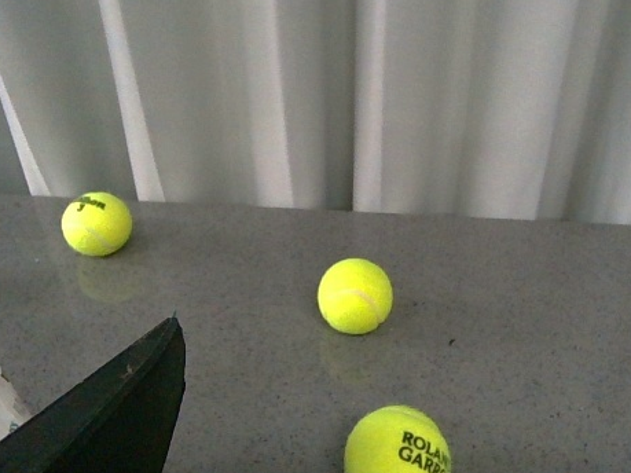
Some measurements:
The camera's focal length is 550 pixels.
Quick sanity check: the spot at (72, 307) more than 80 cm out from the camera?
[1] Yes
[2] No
2
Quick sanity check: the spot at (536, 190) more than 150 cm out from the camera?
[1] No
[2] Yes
1
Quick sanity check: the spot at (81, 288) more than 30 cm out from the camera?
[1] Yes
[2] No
1
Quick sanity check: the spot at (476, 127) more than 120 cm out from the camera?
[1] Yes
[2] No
2
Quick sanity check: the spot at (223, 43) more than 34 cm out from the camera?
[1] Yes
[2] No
1
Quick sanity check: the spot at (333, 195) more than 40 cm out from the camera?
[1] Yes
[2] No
1
